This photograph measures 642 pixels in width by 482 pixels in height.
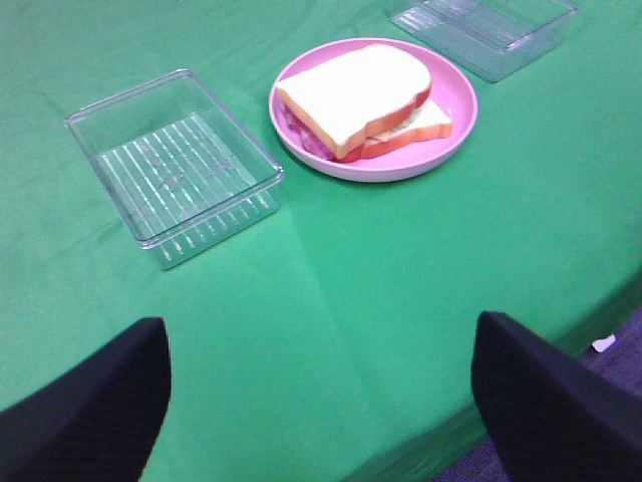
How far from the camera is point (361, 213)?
0.46m

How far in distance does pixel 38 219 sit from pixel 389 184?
0.33 meters

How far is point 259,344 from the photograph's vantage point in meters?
0.38

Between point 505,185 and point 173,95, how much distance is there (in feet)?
1.15

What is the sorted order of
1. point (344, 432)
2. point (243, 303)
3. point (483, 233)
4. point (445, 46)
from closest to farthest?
1. point (344, 432)
2. point (243, 303)
3. point (483, 233)
4. point (445, 46)

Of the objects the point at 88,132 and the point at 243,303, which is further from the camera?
the point at 88,132

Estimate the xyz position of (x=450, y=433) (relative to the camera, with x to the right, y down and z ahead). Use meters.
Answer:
(0.097, 0.158, 0.368)

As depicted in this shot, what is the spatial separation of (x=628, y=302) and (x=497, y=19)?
38.7 centimetres

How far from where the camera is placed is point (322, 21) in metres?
0.66

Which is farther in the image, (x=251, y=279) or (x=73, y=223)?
(x=73, y=223)

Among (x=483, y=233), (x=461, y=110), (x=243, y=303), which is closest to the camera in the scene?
(x=243, y=303)

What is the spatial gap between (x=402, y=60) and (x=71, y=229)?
1.203 feet

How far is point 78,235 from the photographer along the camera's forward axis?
452 millimetres

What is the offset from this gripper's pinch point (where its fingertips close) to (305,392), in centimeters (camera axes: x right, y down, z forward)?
(-1.0, 9.3, 23.7)

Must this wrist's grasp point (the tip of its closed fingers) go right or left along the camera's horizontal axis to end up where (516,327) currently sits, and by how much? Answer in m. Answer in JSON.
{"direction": "right", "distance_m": 0.042}

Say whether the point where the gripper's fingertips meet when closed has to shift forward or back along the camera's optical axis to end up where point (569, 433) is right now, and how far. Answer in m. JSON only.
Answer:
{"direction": "back", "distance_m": 0.040}

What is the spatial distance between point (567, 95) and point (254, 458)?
19.05 inches

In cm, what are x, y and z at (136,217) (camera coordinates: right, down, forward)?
(-16.9, -0.2, 46.2)

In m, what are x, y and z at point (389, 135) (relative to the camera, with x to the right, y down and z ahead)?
(0.070, -0.082, 0.486)

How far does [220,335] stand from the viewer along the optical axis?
38.6 centimetres

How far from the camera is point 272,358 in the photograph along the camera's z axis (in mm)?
374

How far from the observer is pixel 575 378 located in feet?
0.28

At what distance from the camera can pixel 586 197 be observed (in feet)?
1.51

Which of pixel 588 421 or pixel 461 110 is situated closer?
pixel 588 421

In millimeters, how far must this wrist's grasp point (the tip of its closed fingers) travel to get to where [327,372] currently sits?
259

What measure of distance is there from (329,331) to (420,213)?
0.472 ft

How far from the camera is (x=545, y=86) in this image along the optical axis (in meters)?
0.56
